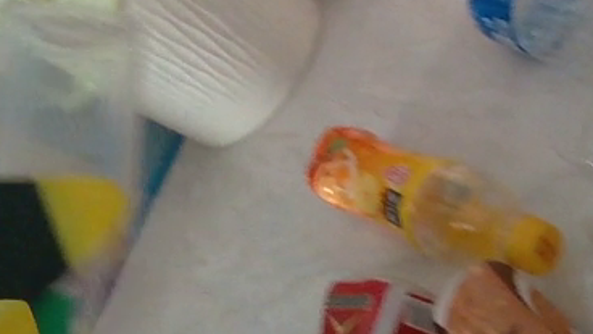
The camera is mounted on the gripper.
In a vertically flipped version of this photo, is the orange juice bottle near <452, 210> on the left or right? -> right
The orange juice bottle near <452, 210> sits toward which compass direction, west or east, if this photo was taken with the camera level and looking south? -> west
